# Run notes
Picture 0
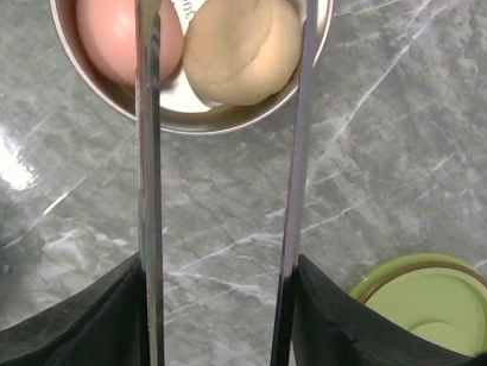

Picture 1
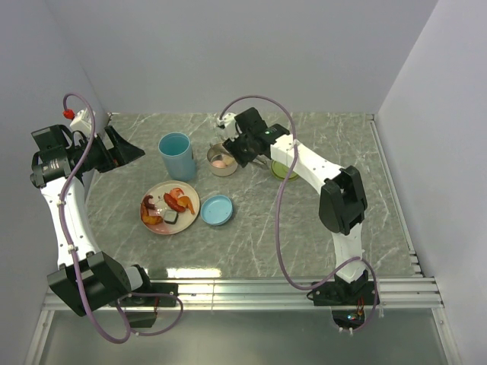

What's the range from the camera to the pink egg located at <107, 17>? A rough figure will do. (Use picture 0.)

200 millimetres

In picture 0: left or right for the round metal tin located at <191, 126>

left

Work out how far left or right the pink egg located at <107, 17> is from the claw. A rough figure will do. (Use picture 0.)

left 51 millimetres

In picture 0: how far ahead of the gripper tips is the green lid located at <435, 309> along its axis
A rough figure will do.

57 millimetres

